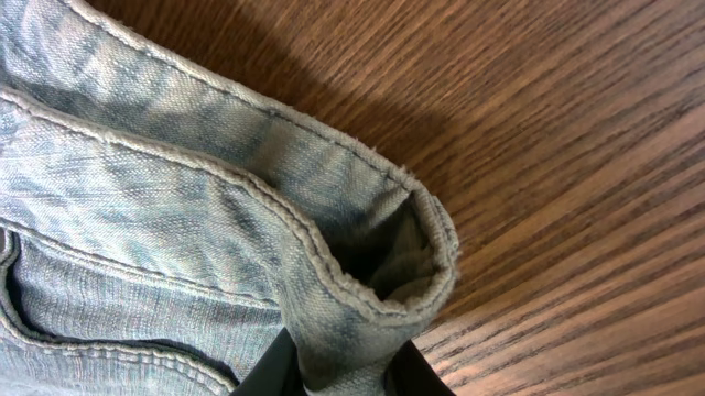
Q: Estimate how far from the lens the surface at x=198, y=307 is. Report lengths in mm.
A: ~108 millimetres
Q: What depth would a depth sensor at the camera report for the surface at x=633, y=349? Report lengths in mm.
A: ~79 millimetres
Q: By how much does the camera's distance to the surface at x=26, y=296 exceed its distance to the surface at x=140, y=94? Report lengths in mm.
A: ~44 millimetres
Q: Report the depth value at the surface at x=434, y=114. Report lengths in mm.
A: ~74 millimetres
Q: Camera-to-surface at x=528, y=72 range? Report lengths in mm.
A: ~67 millimetres
Q: Could you estimate how far the surface at x=349, y=30 is from the camera? Report lengths in mm.
A: ~74 millimetres
